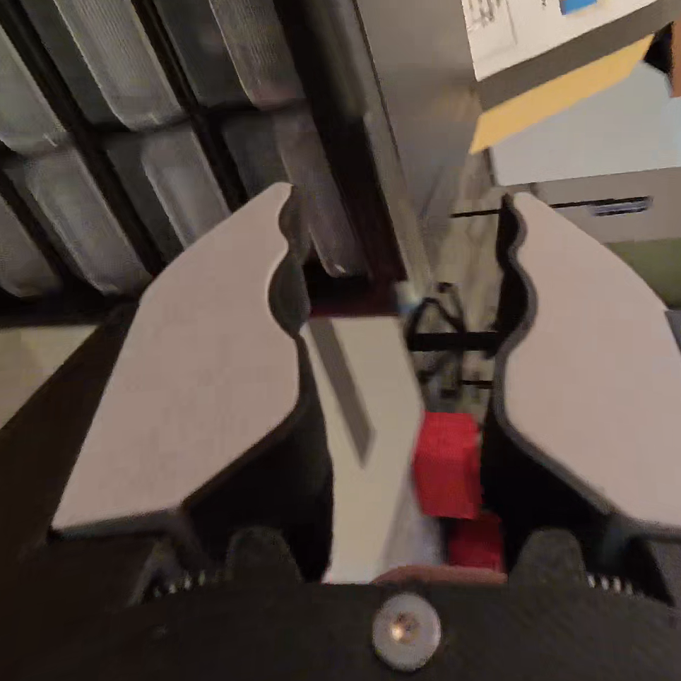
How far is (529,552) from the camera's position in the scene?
6.2 centimetres

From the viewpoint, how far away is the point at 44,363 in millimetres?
313

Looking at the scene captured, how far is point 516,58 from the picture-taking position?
33.4cm

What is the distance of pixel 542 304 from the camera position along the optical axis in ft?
0.29

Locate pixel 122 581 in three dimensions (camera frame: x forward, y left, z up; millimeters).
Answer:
(64, 21, -22)

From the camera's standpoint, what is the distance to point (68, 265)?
0.24 m

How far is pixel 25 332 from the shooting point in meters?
0.30

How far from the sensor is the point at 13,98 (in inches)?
7.04

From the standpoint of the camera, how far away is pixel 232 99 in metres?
0.16

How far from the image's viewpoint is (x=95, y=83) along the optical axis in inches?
6.86
